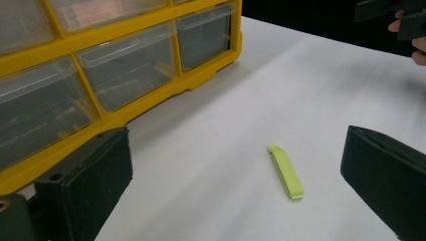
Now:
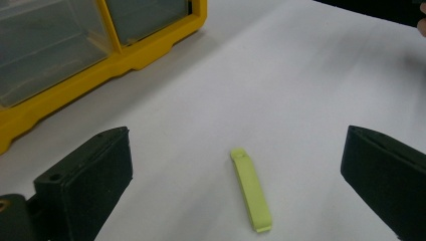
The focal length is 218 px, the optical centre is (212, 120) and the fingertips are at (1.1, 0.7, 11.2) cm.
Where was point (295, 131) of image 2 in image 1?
[317, 134]
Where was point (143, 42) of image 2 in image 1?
[195, 70]
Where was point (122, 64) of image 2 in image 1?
[181, 85]
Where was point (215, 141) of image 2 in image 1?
[255, 139]
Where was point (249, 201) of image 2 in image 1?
[285, 177]
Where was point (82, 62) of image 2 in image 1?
[154, 83]
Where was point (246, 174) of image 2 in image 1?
[282, 160]
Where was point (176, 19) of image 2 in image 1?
[218, 53]
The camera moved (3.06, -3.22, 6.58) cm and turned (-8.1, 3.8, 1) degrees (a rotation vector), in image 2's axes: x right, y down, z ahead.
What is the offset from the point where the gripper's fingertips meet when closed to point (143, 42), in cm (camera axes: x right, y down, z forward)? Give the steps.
In image 1: (195, 70)
Lens distortion: small
Without the rotation = (195, 70) rotated by (8.1, -3.8, -1) degrees = (178, 36)
Parallax in x = 178 - 143 = 35 px
Pixels from centre = 178 - 212 = -34 px
Depth = (focal length × move right - pixels from centre × move ahead) / parallax = (218 × 3.06 - (-34) × 6.58) / 35 = (667.08 - (-223.72)) / 35 = 890.8 / 35 = 25.5 cm
Right of the camera = (x - centre x) × depth / focal length = (143 - 212) × 25.5 / 218 = -8.1 cm
Down from the camera = (y - centre y) × depth / focal length = (42 - 120) × 25.5 / 218 = -9.1 cm
From the fingertips = (right, down, depth) - fingertips = (-8.1, -9.1, 25.5) - (1.1, 0.7, 11.2) = (-9.2, -9.8, 14.3) cm
Is that point where the fingertips would close? no
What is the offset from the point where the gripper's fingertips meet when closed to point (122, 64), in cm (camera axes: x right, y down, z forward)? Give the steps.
In image 1: (181, 85)
Lens distortion: small
Without the rotation = (181, 85) rotated by (8.1, -3.8, -1) degrees = (164, 52)
Parallax in x = 164 - 122 = 42 px
Pixels from centre = 164 - 212 = -48 px
Depth = (focal length × move right - pixels from centre × move ahead) / parallax = (218 × 3.06 - (-48) × 6.58) / 42 = (667.08 - (-315.84)) / 42 = 982.92 / 42 = 23.4 cm
Right of the camera = (x - centre x) × depth / focal length = (122 - 212) × 23.4 / 218 = -9.7 cm
Down from the camera = (y - centre y) × depth / focal length = (64 - 120) × 23.4 / 218 = -6.0 cm
From the fingertips = (right, down, depth) - fingertips = (-9.7, -6.0, 23.4) - (1.1, 0.7, 11.2) = (-10.8, -6.7, 12.2) cm
Is that point where the fingertips would close? no
